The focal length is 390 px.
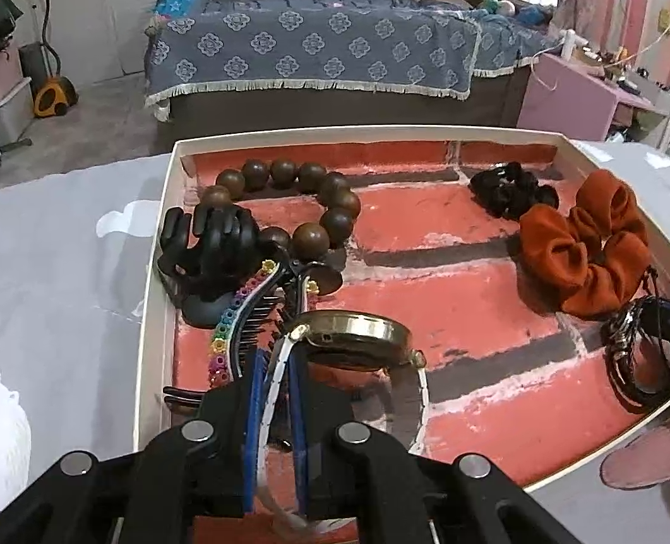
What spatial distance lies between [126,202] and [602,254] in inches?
12.05

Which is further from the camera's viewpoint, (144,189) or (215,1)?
(215,1)

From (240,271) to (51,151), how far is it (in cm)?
233.6

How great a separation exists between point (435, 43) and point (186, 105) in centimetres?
100.0

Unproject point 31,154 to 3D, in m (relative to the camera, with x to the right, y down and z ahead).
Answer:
(-1.779, -0.710, 1.732)

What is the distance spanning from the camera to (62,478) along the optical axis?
0.052 meters

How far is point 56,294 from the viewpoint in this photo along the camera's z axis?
0.172 m

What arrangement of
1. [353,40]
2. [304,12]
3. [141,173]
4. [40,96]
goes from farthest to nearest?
[40,96] > [353,40] > [304,12] > [141,173]

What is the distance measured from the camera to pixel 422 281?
206 millimetres

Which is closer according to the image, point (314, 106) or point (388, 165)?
point (388, 165)

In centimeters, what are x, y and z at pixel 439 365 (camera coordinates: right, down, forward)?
(4.8, 4.2, 17.0)

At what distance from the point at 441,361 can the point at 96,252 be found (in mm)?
197

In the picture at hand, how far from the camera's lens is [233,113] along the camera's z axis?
130.9 centimetres

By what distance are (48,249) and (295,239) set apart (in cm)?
15.6

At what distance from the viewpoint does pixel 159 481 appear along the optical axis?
0.057 metres

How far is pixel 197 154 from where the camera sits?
0.796ft

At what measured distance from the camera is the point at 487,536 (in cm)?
5.0

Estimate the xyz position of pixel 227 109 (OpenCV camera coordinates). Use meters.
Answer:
(-0.374, -0.590, 1.287)

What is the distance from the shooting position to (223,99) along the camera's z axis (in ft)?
4.094

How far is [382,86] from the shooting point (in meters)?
1.407

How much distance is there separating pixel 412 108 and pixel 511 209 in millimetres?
1458

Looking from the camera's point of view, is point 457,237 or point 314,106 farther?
point 314,106

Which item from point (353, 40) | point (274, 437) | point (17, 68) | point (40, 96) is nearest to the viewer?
point (274, 437)
